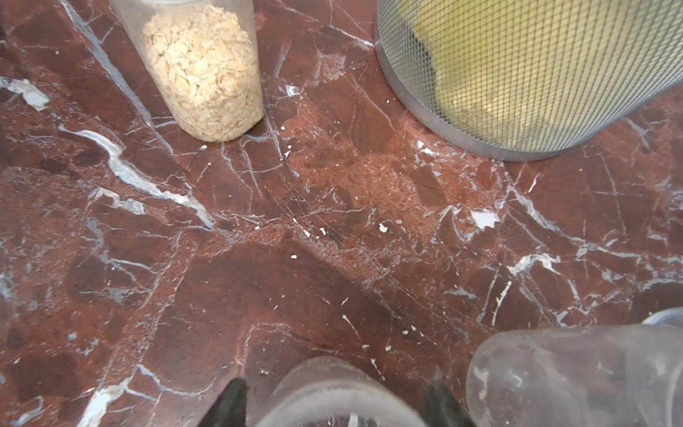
Looking at the spot at (423, 224) and the spot at (592, 66), the camera sits closer to the spot at (592, 66).
Weighing the spot at (378, 283) against the spot at (630, 40) for camera distance, the nearer is the spot at (630, 40).
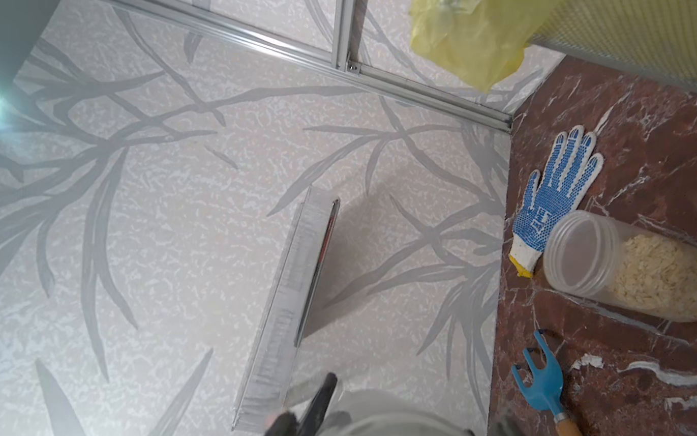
Weighing the spot at (605, 347) against the spot at (366, 265) for camera distance, the nearer is the spot at (605, 347).
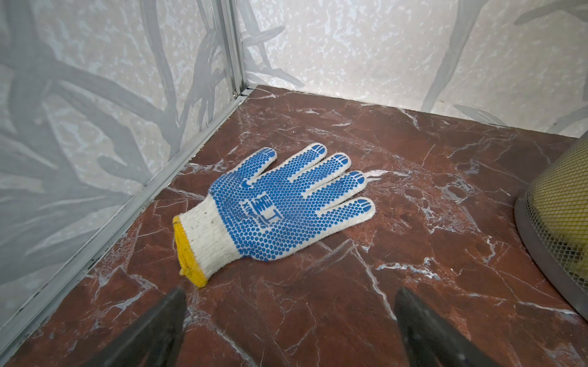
Weighing the spot at (186, 61) against the spot at (446, 320) for camera distance, the nearer is the spot at (446, 320).
